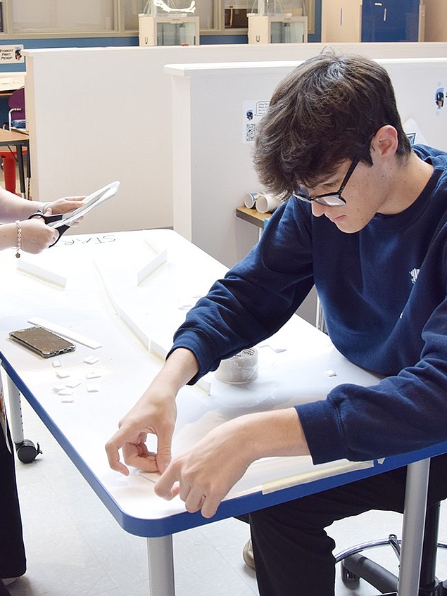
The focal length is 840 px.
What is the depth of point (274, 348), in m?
1.687
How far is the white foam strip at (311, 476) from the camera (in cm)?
120.6
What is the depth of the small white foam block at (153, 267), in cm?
219.5
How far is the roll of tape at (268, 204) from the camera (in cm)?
324.0
